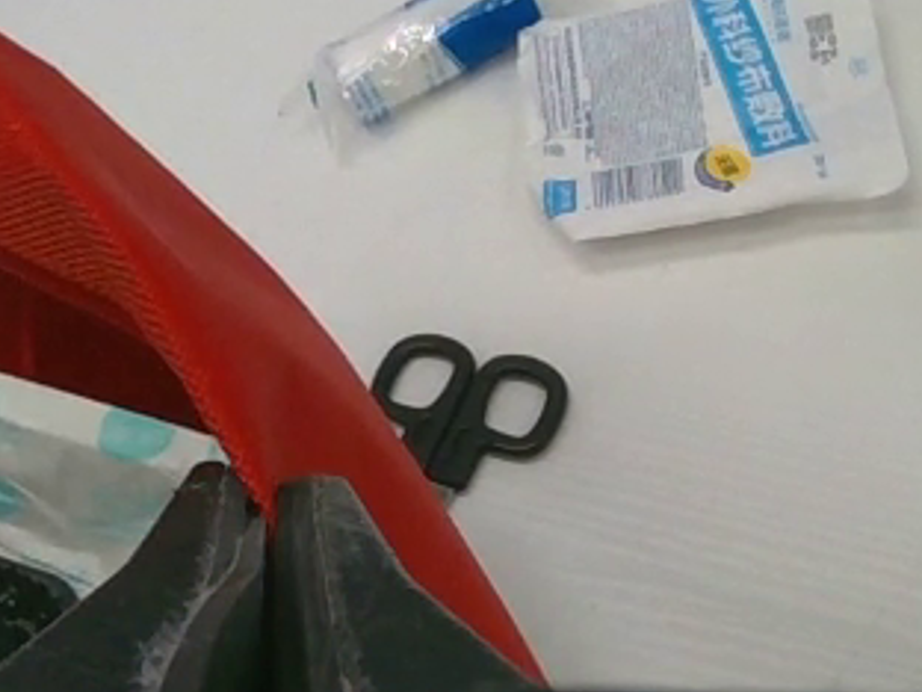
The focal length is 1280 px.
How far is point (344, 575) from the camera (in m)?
0.109
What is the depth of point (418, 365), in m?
0.411
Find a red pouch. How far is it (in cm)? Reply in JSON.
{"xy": [116, 255], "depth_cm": 16.4}
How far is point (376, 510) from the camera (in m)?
0.150
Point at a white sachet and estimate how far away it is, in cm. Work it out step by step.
Position in the image: (713, 99)
Edges: (527, 129), (886, 76)
Size in pixels = √((886 − 527)² + (129 − 76)²) = 363 px
True size ≈ 11.0 cm
Distance = focal length × true size / size in pixels = 1280 × 11.0 / 363 = 38.8 cm
